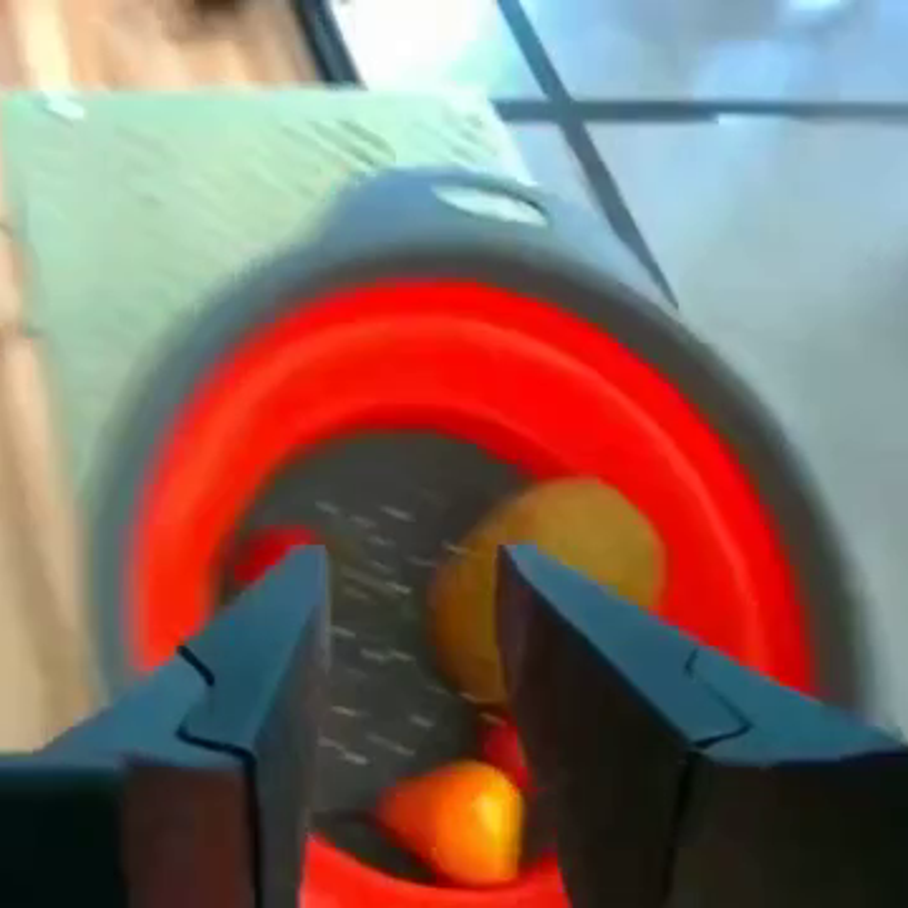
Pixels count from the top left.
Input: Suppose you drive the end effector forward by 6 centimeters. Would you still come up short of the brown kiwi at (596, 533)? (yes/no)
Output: Yes.
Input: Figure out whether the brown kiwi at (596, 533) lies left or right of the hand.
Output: Right.
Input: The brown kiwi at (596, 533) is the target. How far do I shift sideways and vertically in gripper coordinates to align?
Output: Right by 5.9 centimeters and down by 4.9 centimeters.
